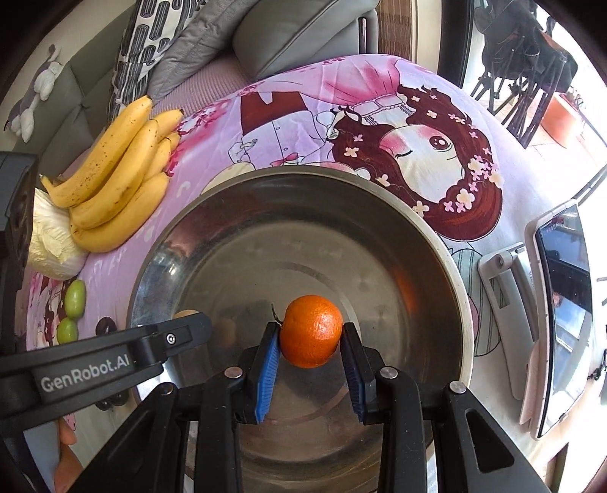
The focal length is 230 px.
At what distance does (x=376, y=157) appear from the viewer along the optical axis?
175 mm

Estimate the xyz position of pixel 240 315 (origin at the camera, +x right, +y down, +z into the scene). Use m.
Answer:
(-0.049, 0.036, 0.163)

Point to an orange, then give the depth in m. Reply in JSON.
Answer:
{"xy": [312, 331], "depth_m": 0.104}

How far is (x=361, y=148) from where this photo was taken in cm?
18.3

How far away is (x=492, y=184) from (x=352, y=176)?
13.3cm

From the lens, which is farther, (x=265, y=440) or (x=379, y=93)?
(x=379, y=93)

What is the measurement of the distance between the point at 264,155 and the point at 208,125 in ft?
0.47

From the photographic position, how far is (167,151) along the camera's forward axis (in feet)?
0.78

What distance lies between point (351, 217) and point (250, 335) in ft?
0.36

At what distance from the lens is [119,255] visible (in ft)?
0.72

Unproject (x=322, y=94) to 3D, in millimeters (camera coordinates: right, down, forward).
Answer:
(18, -214, 231)

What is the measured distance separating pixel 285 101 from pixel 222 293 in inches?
9.63

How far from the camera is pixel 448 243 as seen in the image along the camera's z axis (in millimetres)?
144

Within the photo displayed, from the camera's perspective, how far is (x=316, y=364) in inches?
4.21

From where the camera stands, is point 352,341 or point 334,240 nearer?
point 352,341

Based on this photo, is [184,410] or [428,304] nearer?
[184,410]

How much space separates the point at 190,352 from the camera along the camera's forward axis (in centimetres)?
16.0

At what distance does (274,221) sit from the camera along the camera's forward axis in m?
0.18
